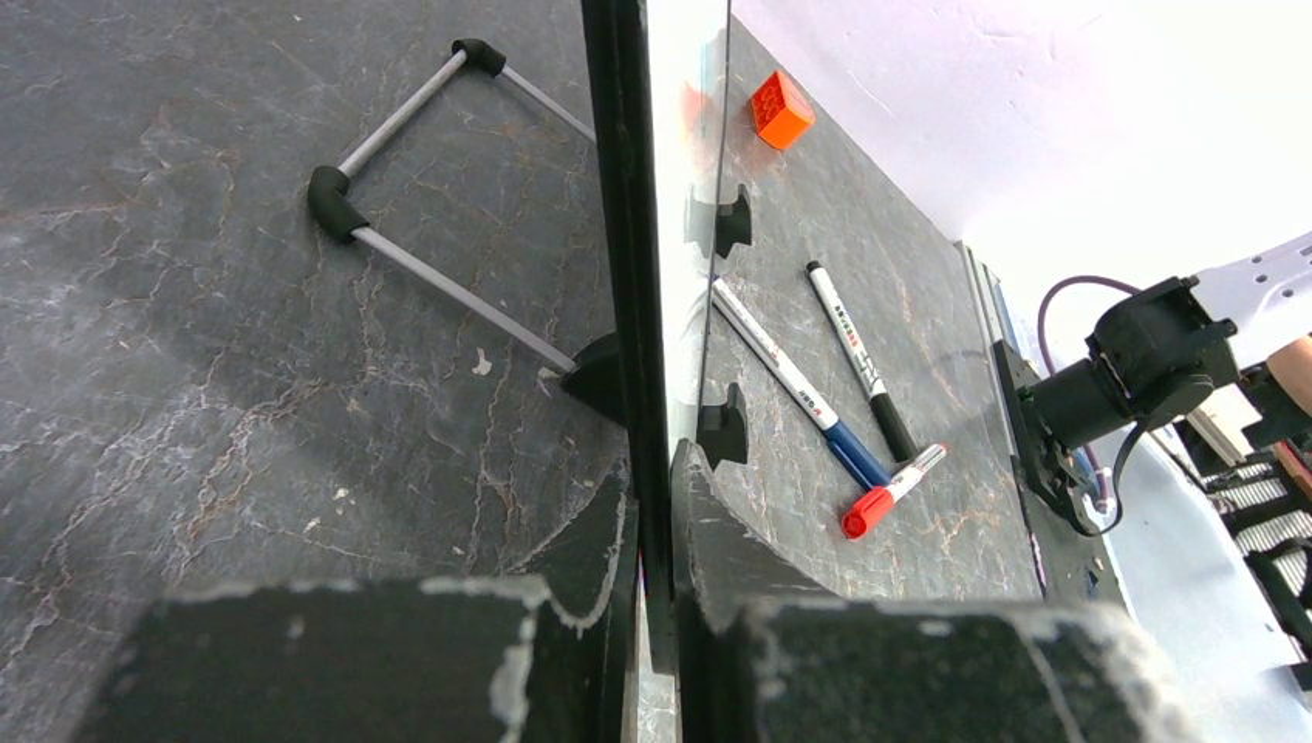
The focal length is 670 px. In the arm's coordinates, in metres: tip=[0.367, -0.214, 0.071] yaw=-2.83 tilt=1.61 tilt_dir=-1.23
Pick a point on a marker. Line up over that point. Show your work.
Marker: pixel (904, 448)
Spot straight below the gripper: (525, 566)
Gap right in the picture ≈ 0.219 m
Gap up in the picture ≈ 0.136 m
Picture right, in the arm's axes = (cos(yaw), sin(yaw)) = (cos(-2.83), sin(-2.83)) = (-0.952, -0.307)
Picture up, in the arm's axes = (-sin(yaw), cos(yaw)) = (0.307, -0.952)
Move = gap right × picture right + gap up × picture up = 0.219 × (-0.952, -0.307) + 0.136 × (0.307, -0.952) = (-0.167, -0.197) m
Goal = tip + move = (0.367, -0.214) + (-0.167, -0.197) = (0.200, -0.411) m
Distance to move = √((-0.167)² + (-0.197)²) = 0.258 m
Lined up before moving (within 0.02 m)? 0.258 ≥ 0.02, so no
